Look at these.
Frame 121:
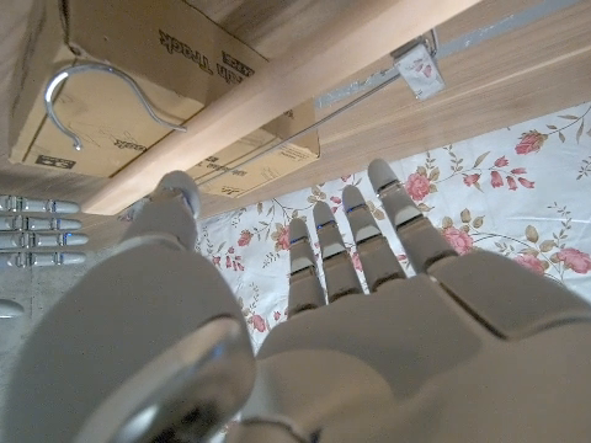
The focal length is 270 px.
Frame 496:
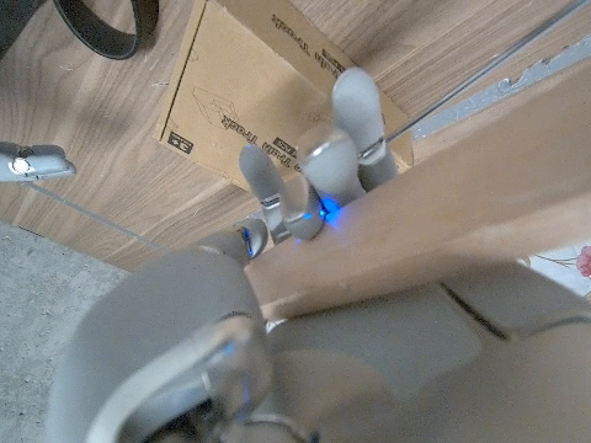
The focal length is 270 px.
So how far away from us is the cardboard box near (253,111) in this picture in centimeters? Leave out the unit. 22.7
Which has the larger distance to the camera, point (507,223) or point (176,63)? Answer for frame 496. point (176,63)
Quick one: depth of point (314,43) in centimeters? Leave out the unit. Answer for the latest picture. 22.0
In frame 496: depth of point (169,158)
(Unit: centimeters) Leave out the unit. 39.1
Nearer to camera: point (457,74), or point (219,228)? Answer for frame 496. point (457,74)
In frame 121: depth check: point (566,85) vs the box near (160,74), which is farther point (566,85)
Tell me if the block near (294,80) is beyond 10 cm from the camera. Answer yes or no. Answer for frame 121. Yes.
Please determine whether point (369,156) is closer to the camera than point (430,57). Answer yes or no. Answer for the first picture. No.
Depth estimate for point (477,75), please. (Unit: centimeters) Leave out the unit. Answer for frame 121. 30.8
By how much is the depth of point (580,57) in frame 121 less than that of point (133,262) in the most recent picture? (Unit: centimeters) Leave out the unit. 41.4
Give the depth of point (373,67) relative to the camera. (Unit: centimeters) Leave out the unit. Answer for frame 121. 27.4
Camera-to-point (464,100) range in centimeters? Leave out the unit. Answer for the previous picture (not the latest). 35.3
